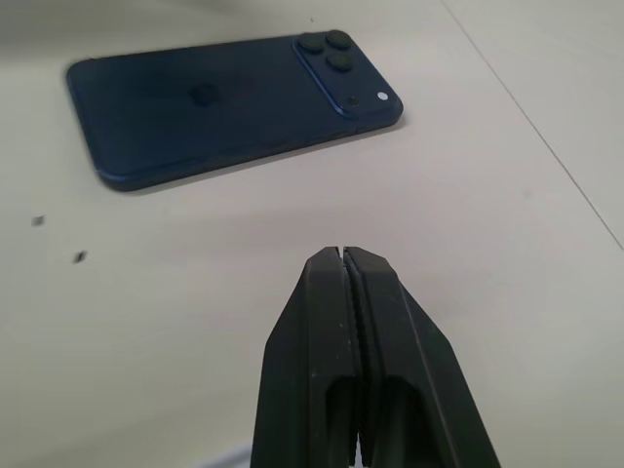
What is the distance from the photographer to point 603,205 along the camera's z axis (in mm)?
236

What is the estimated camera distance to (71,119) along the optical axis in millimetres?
185

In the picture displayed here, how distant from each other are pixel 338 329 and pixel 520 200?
20.1 centimetres

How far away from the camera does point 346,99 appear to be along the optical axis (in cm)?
21.4

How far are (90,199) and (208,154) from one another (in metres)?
0.055

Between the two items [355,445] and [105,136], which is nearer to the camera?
[355,445]

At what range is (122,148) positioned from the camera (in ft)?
0.554

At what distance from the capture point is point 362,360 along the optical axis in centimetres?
6.2

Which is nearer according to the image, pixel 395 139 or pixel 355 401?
pixel 355 401

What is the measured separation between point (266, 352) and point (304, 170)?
14.5cm

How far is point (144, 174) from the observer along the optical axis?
16.6 centimetres

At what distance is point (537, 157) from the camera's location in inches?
9.61

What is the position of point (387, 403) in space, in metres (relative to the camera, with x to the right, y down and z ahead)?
(0.013, 0.026, 0.060)

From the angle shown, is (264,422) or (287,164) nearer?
(264,422)

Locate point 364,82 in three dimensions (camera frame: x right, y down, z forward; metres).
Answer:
(0.033, -0.089, 0.225)

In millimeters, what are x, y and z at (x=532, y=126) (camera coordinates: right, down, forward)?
(154, -73, 260)

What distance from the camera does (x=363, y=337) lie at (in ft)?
0.211

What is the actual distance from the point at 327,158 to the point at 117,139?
0.340 ft

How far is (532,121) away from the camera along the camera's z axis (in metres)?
0.261

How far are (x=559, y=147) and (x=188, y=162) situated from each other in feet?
0.777
